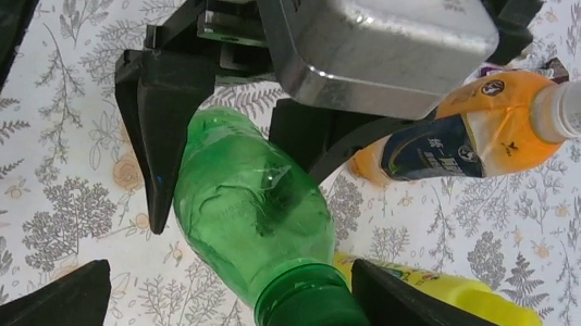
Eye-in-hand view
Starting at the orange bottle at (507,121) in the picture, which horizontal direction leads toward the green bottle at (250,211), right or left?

left

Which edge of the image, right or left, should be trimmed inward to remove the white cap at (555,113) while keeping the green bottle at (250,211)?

right

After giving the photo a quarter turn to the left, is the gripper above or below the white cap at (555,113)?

below

